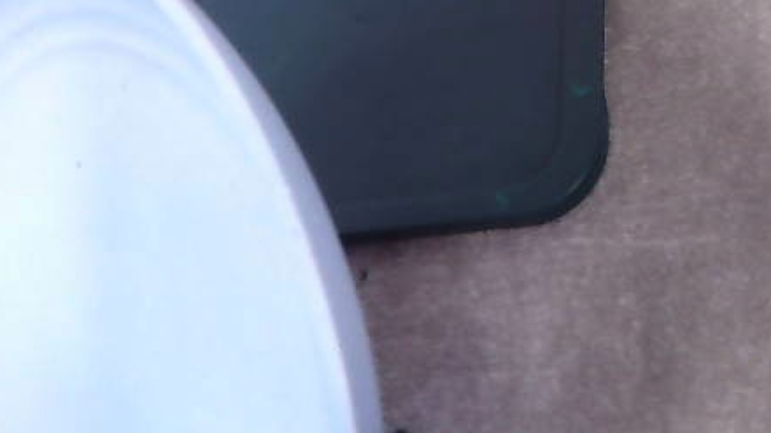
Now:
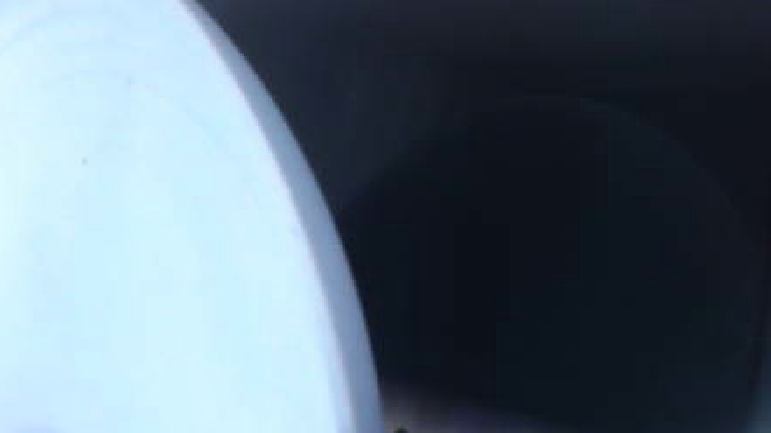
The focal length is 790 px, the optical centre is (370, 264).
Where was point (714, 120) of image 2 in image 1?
[520, 1]
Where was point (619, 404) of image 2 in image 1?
[474, 187]
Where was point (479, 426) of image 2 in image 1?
[376, 245]
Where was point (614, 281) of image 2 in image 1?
[466, 111]
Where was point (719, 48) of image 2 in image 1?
out of view
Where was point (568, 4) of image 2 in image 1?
out of view
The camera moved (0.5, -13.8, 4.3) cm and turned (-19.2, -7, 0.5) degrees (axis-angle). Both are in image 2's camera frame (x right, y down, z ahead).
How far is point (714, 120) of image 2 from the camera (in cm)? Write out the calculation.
Match in image 1: (520, 1)
Lens distortion: small
With the camera's turn undone = (520, 1) rotated by (19.2, 7, -0.5) degrees = (661, -365)
Shift in y = -365 − 120 = -485 px
Pixels from centre = -365 − 264 = -629 px
Depth = (focal length × move down − pixels from centre × move ahead) ÷ shift = (790 × (-13.8) − (-629) × 4.3) ÷ (-485) = (-10902 − (-2704.7)) ÷ (-485) = -8197.3 ÷ (-485) = 16.9 cm
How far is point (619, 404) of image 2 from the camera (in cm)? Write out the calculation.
Match in image 1: (474, 187)
Lens distortion: small
With the camera's turn undone = (474, 187) rotated by (19.2, 7, -0.5) degrees = (589, -108)
Shift in y = -108 − 404 = -512 px
Pixels from centre = -108 − 264 = -372 px
Depth = (focal length × move down − pixels from centre × move ahead) ÷ shift = (790 × (-13.8) − (-372) × 4.3) ÷ (-512) = (-10902 − (-1599.6)) ÷ (-512) = -9302.4 ÷ (-512) = 18.2 cm
